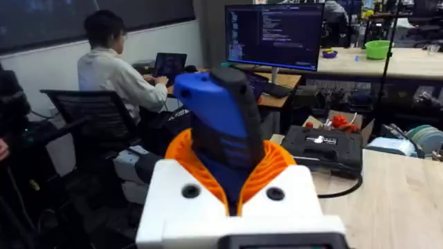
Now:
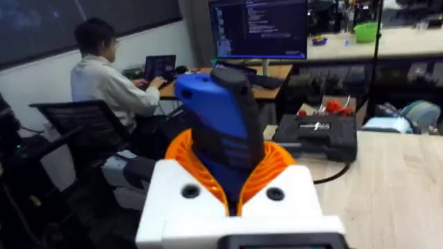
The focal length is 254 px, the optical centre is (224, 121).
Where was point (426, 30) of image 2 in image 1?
[436, 53]
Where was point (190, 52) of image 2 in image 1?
[200, 52]
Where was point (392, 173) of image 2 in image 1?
[394, 194]
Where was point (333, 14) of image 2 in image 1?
[344, 27]
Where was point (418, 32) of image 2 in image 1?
[428, 55]
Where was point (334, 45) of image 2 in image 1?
[344, 59]
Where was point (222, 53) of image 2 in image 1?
[233, 57]
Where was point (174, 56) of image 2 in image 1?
[185, 55]
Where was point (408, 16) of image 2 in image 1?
[419, 37]
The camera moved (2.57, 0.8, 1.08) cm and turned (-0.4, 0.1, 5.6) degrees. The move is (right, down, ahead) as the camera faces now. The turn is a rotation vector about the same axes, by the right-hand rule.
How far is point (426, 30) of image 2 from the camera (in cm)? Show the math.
Same point in image 1: (436, 53)
Lens distortion: small
Corrected for the turn = (436, 53) rotated by (0.4, -0.1, -5.6) degrees = (428, 31)
Parallax in x = 428 - 426 = 2 px, too small to triangulate
Depth ~ 197.2 cm
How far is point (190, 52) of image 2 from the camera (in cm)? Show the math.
Same point in image 1: (200, 52)
Lens distortion: small
Corrected for the turn = (200, 52) rotated by (0.4, -0.1, -5.6) degrees = (193, 53)
Parallax in x = 193 - 190 = 3 px, too small to triangulate
Depth ~ 332.0 cm
